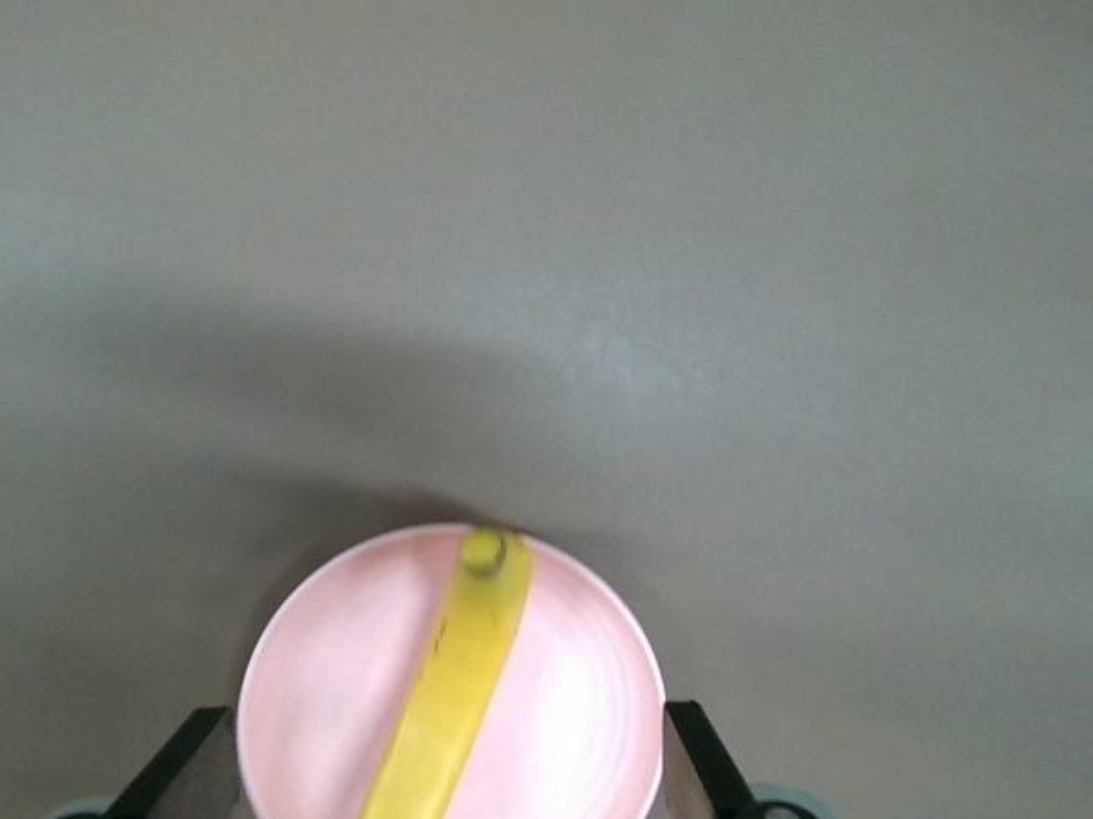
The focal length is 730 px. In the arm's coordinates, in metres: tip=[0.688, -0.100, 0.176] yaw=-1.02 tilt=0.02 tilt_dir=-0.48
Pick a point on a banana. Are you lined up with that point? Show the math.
Banana: pixel (482, 608)
Where the gripper would land: (464, 558)
Gap right in the image ≈ 0.007 m
Gap up in the image ≈ -0.019 m
Image right, in the arm's axes = (cos(yaw), sin(yaw)) = (cos(-1.02), sin(-1.02)) = (0.523, -0.852)
Image up, in the arm's axes = (-sin(yaw), cos(yaw)) = (0.852, 0.523)
Move = gap right × image right + gap up × image up = 0.007 × (0.523, -0.852) + (-0.019) × (0.852, 0.523) = (-0.013, -0.016) m
New position = tip + move = (0.688, -0.100) + (-0.013, -0.016) = (0.675, -0.116) m
Length of the move = √((-0.013)² + (-0.016)²) = 0.021 m
Lined up (within 0.02 m)? 0.021 ≥ 0.02, so no
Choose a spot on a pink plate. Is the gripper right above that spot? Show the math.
Pink plate: pixel (553, 797)
Where the gripper would land: (464, 558)
Gap right in the image ≈ 0.040 m
Gap up in the image ≈ -0.123 m
Image right, in the arm's axes = (cos(yaw), sin(yaw)) = (cos(-1.02), sin(-1.02)) = (0.523, -0.852)
Image up, in the arm's axes = (-sin(yaw), cos(yaw)) = (0.852, 0.523)
Move = gap right × image right + gap up × image up = 0.040 × (0.523, -0.852) + (-0.123) × (0.852, 0.523) = (-0.084, -0.098) m
New position = tip + move = (0.688, -0.100) + (-0.084, -0.098) = (0.604, -0.198) m
Length of the move = √((-0.084)² + (-0.098)²) = 0.129 m
Lined up (within 0.02 m)? 0.129 ≥ 0.02, so no
